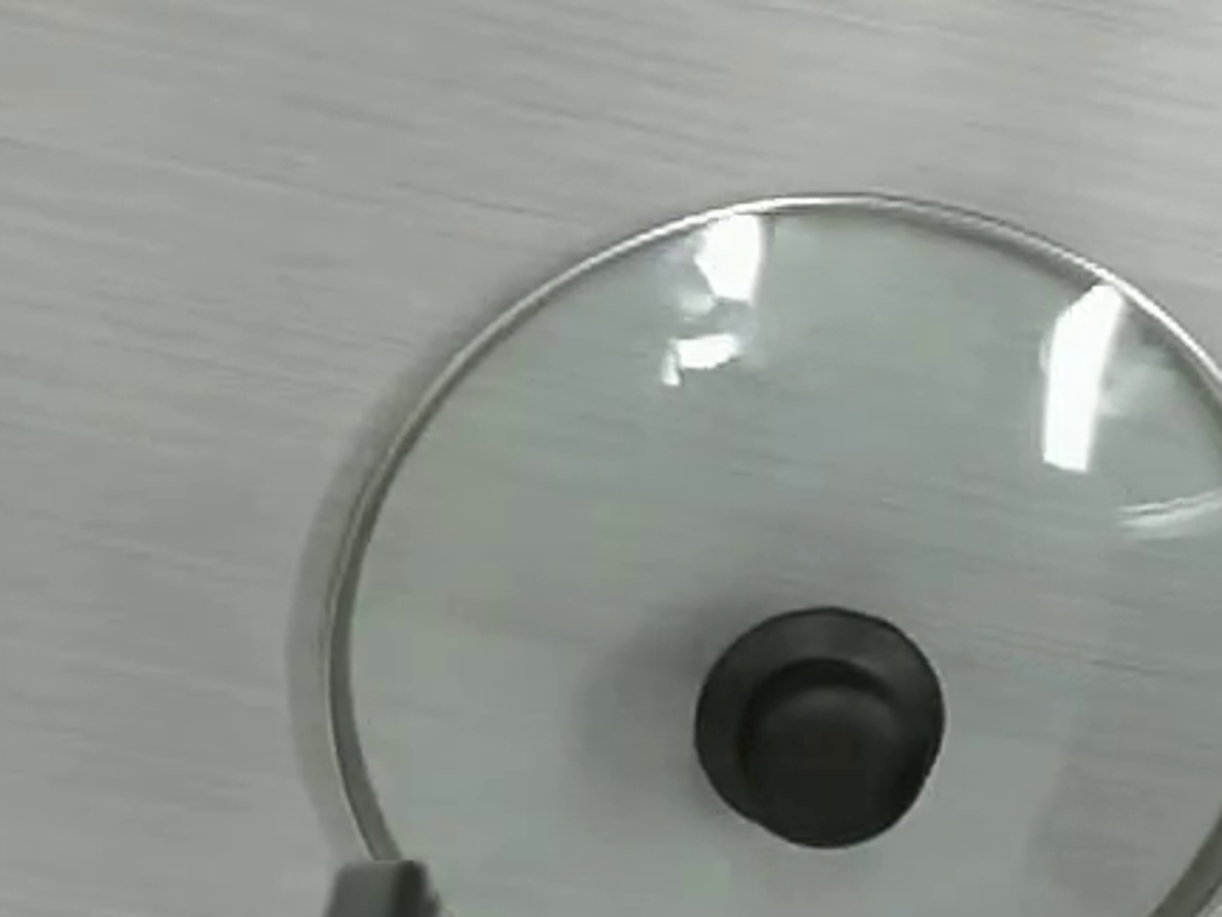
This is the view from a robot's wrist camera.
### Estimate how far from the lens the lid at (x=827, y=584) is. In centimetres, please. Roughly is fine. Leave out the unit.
53

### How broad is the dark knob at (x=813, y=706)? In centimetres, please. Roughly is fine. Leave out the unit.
6

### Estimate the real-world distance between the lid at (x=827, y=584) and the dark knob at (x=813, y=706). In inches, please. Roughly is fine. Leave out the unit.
2

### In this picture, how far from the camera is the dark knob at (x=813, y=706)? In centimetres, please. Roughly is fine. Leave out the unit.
48

